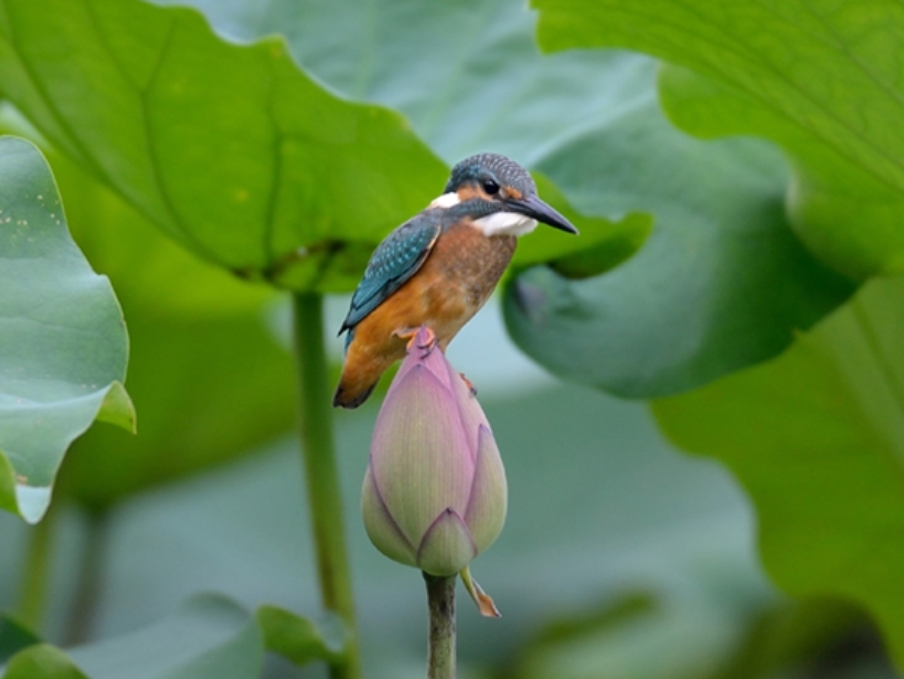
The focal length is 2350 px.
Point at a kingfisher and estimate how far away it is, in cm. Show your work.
Position in the image: (438, 266)
Edges: (333, 400), (525, 170)
Span in the image = √((525 - 333)² + (400 - 170)²) = 300 px
Actual span ≈ 13.6 cm
Depth = focal length × actual span / span in the image = 2350 × 13.6 / 300 = 106.5 cm
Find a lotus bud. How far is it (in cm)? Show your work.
Position in the image: (432, 467)
Edges: (425, 330), (441, 576)
Span in the image = √((441 - 425)² + (576 - 330)²) = 247 px
Actual span ≈ 10.4 cm
Depth = focal length × actual span / span in the image = 2350 × 10.4 / 247 = 98.9 cm
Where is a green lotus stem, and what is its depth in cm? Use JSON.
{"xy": [333, 561], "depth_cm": 140.4}
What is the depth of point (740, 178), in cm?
148.8
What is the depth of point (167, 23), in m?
1.30
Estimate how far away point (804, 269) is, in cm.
141.9
